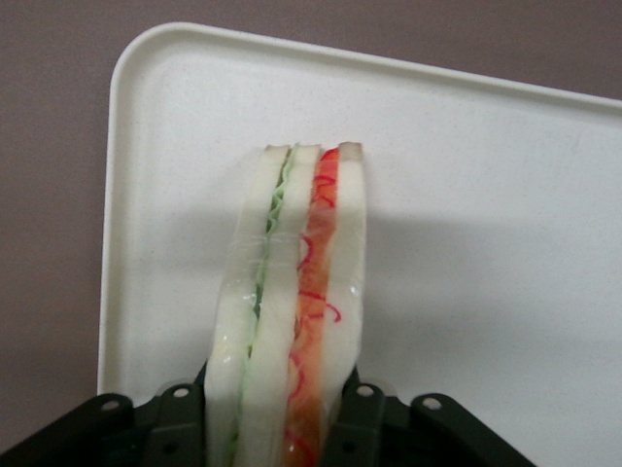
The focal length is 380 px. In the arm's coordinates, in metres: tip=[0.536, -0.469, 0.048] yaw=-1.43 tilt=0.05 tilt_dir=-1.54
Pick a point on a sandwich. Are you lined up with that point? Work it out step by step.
Sandwich: at (293, 311)
Where the gripper would land: (285, 359)
Gap right in the image ≈ 0.004 m
Gap up in the image ≈ 0.035 m
Image right, in the arm's axes = (cos(yaw), sin(yaw)) = (cos(-1.43), sin(-1.43)) = (0.140, -0.990)
Image up, in the arm's axes = (-sin(yaw), cos(yaw)) = (0.990, 0.140)
Move = gap right × image right + gap up × image up = 0.004 × (0.140, -0.990) + 0.035 × (0.990, 0.140) = (0.035, 0.001) m
New position = tip + move = (0.536, -0.469) + (0.035, 0.001) = (0.571, -0.468) m
Length of the move = √(0.035² + 0.001²) = 0.035 m
Lined up (within 0.02 m)? 0.035 ≥ 0.02, so no
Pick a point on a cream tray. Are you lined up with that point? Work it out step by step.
Cream tray: at (466, 195)
Where the gripper would land: (285, 359)
Gap right in the image ≈ 0.096 m
Gap up in the image ≈ 0.066 m
Image right, in the arm's axes = (cos(yaw), sin(yaw)) = (cos(-1.43), sin(-1.43)) = (0.140, -0.990)
Image up, in the arm's axes = (-sin(yaw), cos(yaw)) = (0.990, 0.140)
Move = gap right × image right + gap up × image up = 0.096 × (0.140, -0.990) + 0.066 × (0.990, 0.140) = (0.079, -0.086) m
New position = tip + move = (0.536, -0.469) + (0.079, -0.086) = (0.615, -0.555) m
Length of the move = √(0.079² + (-0.086)²) = 0.117 m
Lined up (within 0.02 m)? 0.117 ≥ 0.02, so no
